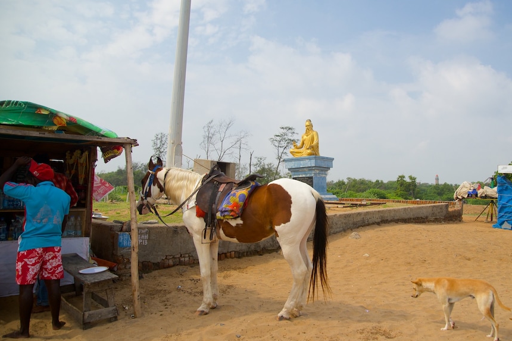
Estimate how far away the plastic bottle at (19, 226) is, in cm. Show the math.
Edge pixels: (20, 216), (16, 239)
Physical size ~ 32.6 cm
Size in the image = sqrt((20 - 16)**2 + (239 - 216)**2) = 23 px
Focal length ~ 340 px
Depth = focal length * physical size / size in the image = 340 * 32.6 / 23 = 481.9 cm
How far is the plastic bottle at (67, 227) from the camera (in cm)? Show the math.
Edge pixels: (68, 216), (67, 236)
Physical size ~ 31.2 cm
Size in the image = sqrt((68 - 67)**2 + (236 - 216)**2) = 20 px
Depth = focal length * physical size / size in the image = 340 * 31.2 / 20 = 530.4 cm
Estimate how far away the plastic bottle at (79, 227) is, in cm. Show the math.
Edge pixels: (79, 215), (79, 237)
Physical size ~ 32.5 cm
Size in the image = 237 - 215 = 22 px
Depth = focal length * physical size / size in the image = 340 * 32.5 / 22 = 502.3 cm
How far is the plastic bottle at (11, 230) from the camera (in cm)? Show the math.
Edge pixels: (11, 218), (11, 240)
Physical size ~ 29.8 cm
Size in the image = 240 - 218 = 22 px
Depth = focal length * physical size / size in the image = 340 * 29.8 / 22 = 460.5 cm
